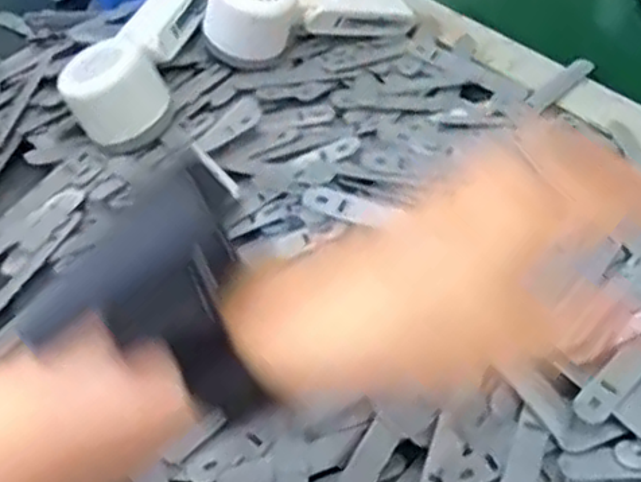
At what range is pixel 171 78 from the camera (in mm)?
613

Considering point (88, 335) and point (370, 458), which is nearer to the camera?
point (88, 335)

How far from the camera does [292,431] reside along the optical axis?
16.50 inches

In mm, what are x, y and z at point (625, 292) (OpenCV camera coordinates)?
(155, 26, 443)

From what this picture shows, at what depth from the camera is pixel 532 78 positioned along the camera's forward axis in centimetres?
64.1

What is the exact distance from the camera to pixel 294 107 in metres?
0.603

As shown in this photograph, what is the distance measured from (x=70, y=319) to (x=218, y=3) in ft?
1.197

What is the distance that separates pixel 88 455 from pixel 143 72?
310 mm

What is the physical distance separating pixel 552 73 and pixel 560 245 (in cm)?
21.0

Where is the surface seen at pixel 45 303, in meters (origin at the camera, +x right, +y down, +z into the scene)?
(-0.083, 0.019, 0.266)

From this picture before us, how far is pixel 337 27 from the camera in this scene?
2.122ft

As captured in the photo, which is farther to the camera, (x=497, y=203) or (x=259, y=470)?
(x=259, y=470)

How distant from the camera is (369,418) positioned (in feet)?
1.370

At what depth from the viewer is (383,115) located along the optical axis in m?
0.599

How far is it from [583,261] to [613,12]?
1.243ft

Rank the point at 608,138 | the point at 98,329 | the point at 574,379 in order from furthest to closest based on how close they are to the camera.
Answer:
the point at 608,138, the point at 574,379, the point at 98,329

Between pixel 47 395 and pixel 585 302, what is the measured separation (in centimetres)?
26.9

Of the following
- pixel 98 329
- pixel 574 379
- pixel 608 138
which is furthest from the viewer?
pixel 608 138

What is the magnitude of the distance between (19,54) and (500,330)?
539mm

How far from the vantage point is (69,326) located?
10.53 inches

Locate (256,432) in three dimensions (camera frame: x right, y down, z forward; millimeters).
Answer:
(-30, 91, 419)

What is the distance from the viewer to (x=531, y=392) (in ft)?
1.322

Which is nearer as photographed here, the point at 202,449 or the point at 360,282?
the point at 360,282
